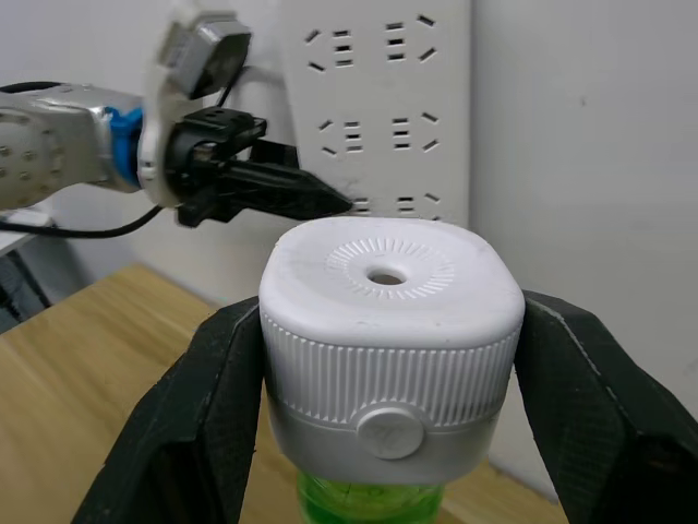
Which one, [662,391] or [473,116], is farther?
[473,116]

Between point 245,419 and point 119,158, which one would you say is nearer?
point 245,419

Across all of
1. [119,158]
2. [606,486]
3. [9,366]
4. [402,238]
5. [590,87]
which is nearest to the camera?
[606,486]

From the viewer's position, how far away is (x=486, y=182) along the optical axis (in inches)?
9.84

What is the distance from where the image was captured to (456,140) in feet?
0.689

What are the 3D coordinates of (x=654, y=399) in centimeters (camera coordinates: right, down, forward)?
(4.5, 2.1, 6.1)

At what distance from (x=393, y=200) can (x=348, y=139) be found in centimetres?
4.0

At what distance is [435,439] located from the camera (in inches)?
3.18

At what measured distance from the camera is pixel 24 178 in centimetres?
22.7

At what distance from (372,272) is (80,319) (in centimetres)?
59.8

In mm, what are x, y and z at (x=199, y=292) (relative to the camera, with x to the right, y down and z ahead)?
(-211, 47, 594)

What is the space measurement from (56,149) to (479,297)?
0.251 m

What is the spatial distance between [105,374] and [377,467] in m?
0.496

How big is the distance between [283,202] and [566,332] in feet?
0.573

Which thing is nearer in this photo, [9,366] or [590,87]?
[590,87]

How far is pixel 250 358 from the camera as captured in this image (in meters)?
0.082

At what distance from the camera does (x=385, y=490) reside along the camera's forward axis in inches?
3.48

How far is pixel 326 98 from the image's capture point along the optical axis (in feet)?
0.673

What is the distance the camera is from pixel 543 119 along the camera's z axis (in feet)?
0.704

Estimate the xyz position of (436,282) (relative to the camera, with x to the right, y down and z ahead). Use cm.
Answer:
(1.9, 0.5, 9.3)

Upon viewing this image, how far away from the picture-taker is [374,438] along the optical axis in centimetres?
7.8

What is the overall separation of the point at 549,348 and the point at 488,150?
18.2 centimetres

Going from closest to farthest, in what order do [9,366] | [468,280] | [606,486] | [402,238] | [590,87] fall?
[606,486] → [468,280] → [402,238] → [590,87] → [9,366]
